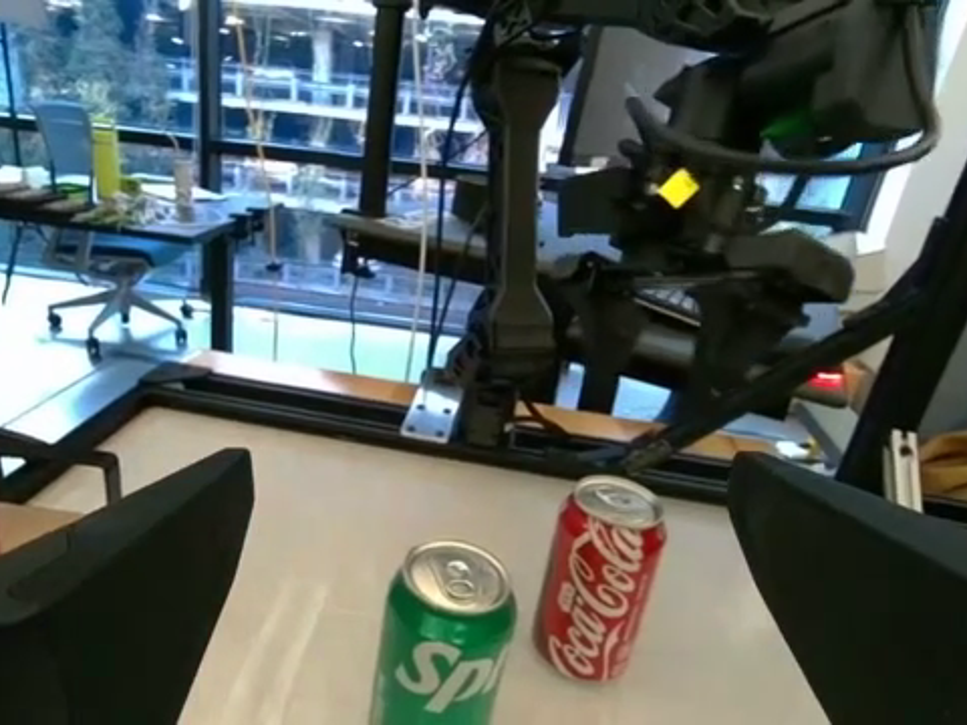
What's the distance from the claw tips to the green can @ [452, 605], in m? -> 0.209 m.
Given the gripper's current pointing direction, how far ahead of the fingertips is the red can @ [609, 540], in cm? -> 22.1 cm.
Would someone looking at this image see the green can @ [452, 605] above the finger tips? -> No.
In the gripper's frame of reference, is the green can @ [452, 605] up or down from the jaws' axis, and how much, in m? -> 0.148 m down.
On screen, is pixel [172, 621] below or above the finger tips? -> Below.
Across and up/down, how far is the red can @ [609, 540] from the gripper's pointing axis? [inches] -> 4.0 in to the right and 6.5 in down.
